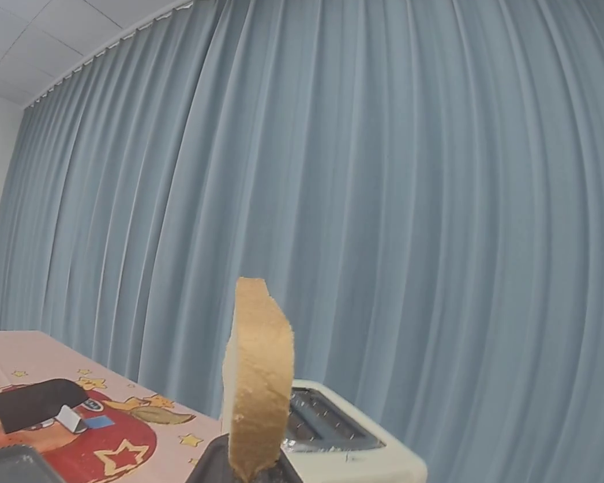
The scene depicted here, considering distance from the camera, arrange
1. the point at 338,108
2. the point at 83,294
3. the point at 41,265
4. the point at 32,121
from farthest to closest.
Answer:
the point at 32,121 > the point at 41,265 > the point at 83,294 > the point at 338,108

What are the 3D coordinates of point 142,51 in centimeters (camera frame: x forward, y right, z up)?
(175.4, -104.1, 137.7)

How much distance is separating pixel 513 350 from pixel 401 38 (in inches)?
46.37

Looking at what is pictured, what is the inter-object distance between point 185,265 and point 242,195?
1.310 ft

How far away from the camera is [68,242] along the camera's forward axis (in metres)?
1.62

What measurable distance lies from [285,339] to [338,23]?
1576 millimetres

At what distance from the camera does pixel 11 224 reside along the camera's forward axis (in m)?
2.16

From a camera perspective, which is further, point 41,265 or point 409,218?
point 41,265

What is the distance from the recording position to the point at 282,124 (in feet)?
3.91

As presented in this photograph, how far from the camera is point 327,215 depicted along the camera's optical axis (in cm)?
105.5

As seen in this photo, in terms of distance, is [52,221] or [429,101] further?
[52,221]

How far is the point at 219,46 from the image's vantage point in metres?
1.42

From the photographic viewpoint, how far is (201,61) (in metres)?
1.47

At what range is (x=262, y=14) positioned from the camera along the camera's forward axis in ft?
4.61

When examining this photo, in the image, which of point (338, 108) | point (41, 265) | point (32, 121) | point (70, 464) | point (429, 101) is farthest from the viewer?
point (32, 121)

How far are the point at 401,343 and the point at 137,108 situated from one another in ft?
6.14

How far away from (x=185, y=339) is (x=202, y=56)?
147.5cm

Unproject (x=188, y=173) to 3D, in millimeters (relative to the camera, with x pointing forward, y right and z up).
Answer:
(1294, -503, 321)

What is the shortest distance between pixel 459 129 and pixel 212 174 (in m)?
0.95

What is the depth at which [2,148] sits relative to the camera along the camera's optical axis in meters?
2.40

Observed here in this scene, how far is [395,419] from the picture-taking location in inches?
32.26

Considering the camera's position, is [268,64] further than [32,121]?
No

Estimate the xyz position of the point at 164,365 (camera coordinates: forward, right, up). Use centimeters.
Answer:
(114.9, -59.6, -53.9)
